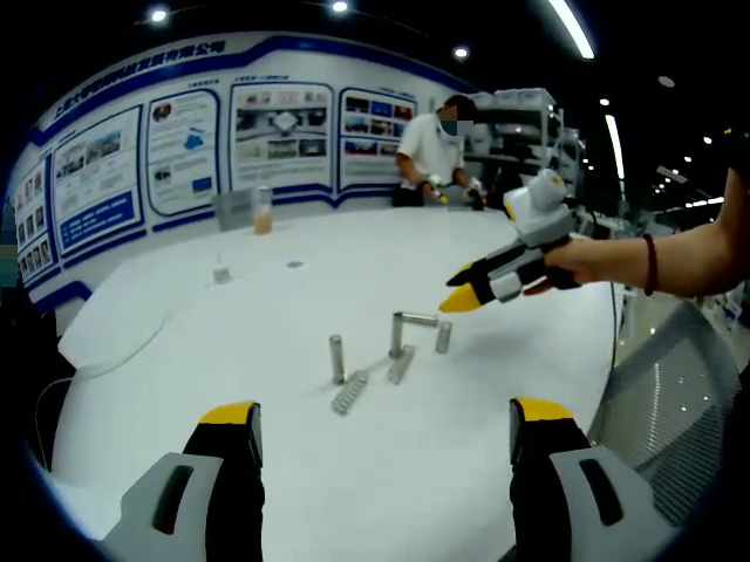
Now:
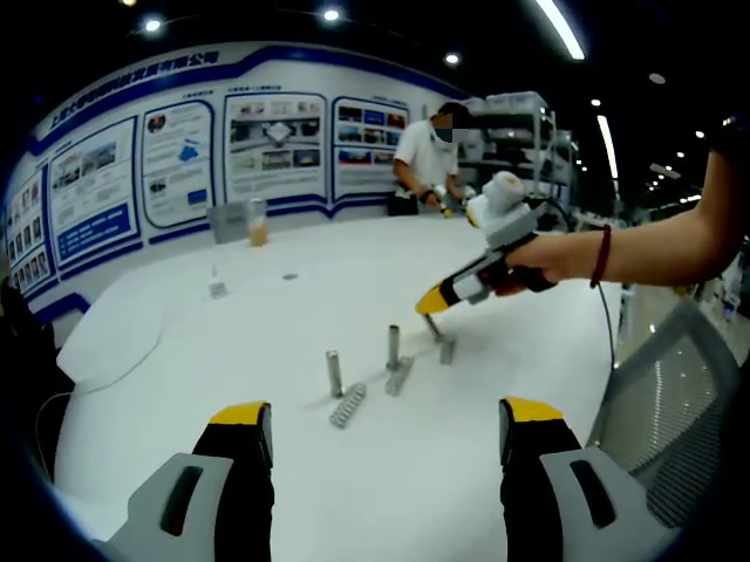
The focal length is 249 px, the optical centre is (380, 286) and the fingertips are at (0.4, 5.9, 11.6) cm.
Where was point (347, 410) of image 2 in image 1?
[349, 397]
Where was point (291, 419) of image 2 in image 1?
[292, 405]
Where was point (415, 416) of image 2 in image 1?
[417, 405]
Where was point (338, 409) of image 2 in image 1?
[339, 395]
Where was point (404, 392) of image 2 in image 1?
[406, 381]
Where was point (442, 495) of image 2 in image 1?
[445, 486]
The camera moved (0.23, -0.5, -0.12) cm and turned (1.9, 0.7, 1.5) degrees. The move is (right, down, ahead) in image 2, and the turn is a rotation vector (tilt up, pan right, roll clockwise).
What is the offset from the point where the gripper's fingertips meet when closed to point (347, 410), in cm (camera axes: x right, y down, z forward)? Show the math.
Match in image 1: (349, 397)
Lens distortion: small
With the camera's turn undone = (349, 397) rotated by (-1.9, -0.7, -1.5) degrees = (348, 408)
Parallax in y = 408 - 410 = -2 px, too small to triangulate
Estimated depth ≈ 22.4 cm
Right of the camera ≈ -3.3 cm
Down from the camera ≈ 12.3 cm
Offset = (right, down, depth) - fingertips = (-3.3, 12.3, 22.4) - (0.4, 5.9, 11.6) = (-3.7, 6.4, 10.8) cm
Would the fingertips close on that exact spot? no
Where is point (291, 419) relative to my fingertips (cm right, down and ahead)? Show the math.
Match in image 1: (292, 405)
Lens distortion: too large to triangulate
Estimated depth ≈ 21.1 cm
Right of the camera ≈ -8.9 cm
Down from the camera ≈ 13.3 cm
Offset = (right, down, depth) - fingertips = (-8.9, 13.3, 21.1) - (0.4, 5.9, 11.6) = (-9.3, 7.4, 9.5) cm
Would the fingertips close on that exact spot? no
